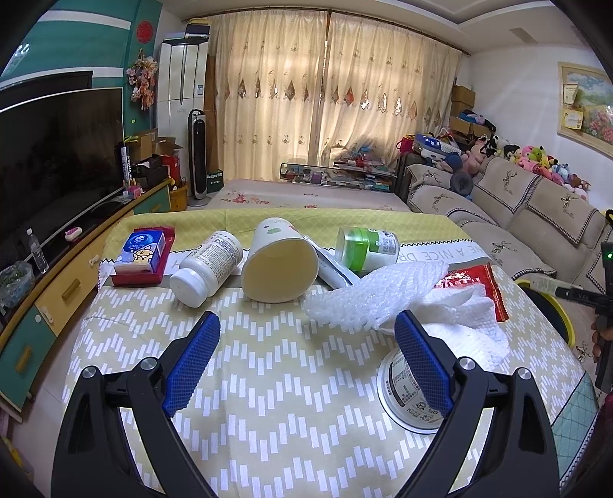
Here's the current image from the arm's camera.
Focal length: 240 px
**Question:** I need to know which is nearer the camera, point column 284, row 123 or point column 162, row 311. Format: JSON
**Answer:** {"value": "point column 162, row 311"}

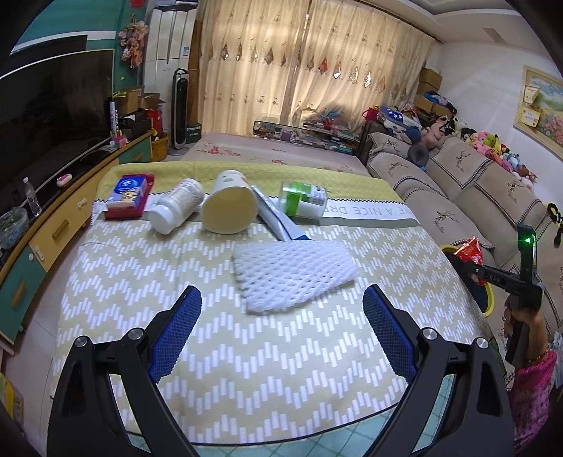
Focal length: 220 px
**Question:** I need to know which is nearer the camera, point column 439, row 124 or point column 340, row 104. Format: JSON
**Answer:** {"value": "point column 439, row 124"}

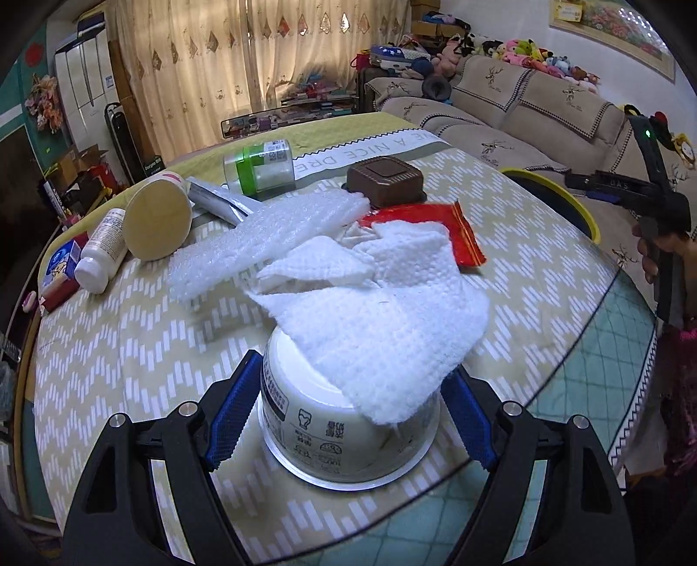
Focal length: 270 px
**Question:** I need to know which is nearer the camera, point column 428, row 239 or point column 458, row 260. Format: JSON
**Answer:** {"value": "point column 428, row 239"}

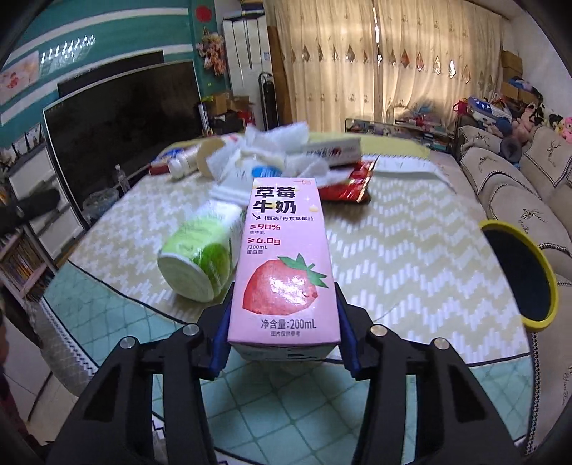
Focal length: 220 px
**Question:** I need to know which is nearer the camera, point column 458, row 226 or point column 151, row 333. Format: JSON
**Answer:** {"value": "point column 151, row 333"}

